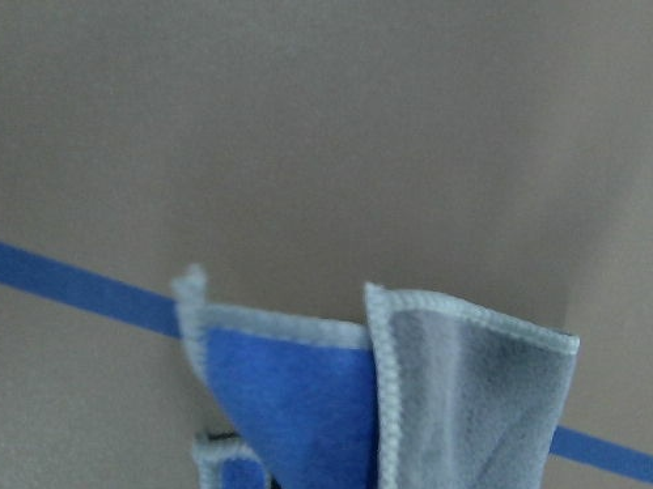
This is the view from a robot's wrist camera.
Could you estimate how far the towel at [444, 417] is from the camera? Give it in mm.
Approximately 160 millimeters.

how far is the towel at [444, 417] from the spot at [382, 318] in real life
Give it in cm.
Approximately 3.3 centimeters.

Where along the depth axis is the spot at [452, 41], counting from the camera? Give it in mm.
Approximately 170 millimeters.

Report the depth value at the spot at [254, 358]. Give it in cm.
Approximately 14.4 centimeters.

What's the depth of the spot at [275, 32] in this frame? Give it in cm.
Approximately 15.8 centimeters.

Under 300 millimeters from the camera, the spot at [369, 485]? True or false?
True.

